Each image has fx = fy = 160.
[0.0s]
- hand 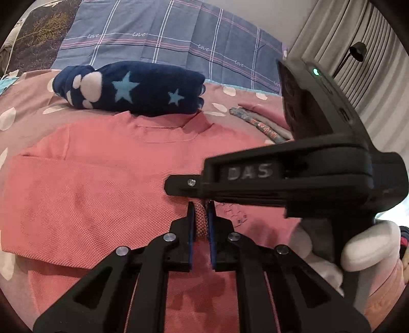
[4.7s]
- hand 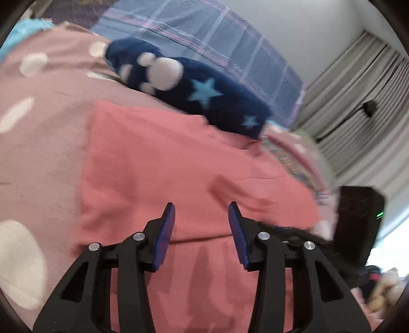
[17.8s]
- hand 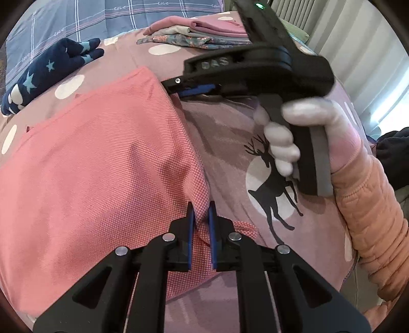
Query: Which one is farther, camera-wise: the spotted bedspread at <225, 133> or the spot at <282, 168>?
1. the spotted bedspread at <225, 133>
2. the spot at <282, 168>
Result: 1.
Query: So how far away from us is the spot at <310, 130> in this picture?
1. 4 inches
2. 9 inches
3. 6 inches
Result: 1.
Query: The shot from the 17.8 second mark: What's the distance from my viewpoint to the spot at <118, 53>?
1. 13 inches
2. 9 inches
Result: 2.
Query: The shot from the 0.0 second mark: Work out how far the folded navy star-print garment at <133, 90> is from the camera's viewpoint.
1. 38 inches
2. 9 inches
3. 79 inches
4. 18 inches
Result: 2.
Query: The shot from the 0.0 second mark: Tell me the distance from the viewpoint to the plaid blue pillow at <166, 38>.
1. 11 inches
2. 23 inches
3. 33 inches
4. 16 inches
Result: 2.
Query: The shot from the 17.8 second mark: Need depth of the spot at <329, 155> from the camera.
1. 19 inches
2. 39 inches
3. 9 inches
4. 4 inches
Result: 4.
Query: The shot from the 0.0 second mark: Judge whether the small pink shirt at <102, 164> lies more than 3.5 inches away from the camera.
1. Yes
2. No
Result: 1.
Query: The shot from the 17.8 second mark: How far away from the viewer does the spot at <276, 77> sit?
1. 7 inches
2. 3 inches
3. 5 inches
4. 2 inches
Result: 2.
